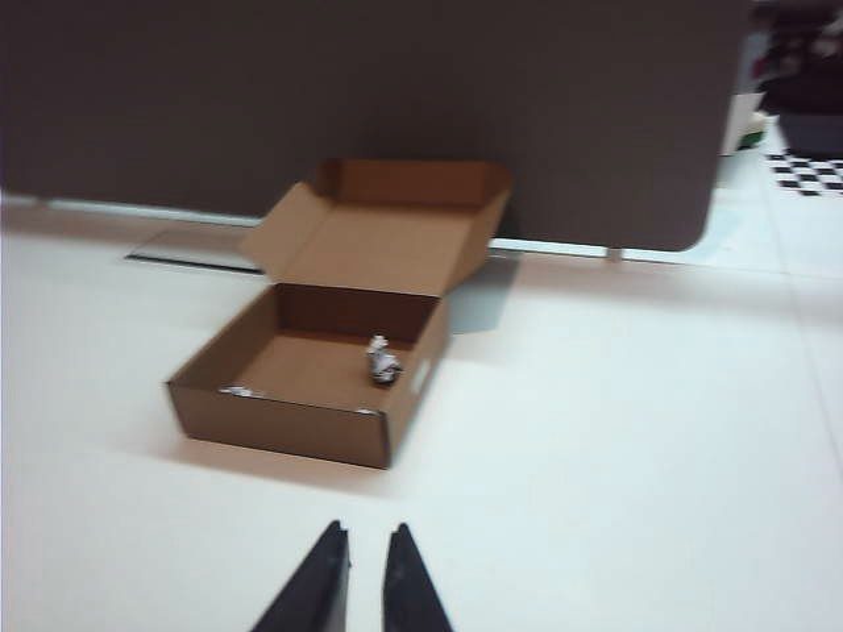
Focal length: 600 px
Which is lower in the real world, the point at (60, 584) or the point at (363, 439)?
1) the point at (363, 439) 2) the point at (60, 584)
2

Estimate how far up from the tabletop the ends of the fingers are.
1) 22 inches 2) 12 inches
2

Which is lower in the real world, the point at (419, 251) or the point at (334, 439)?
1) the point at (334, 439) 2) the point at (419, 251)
1

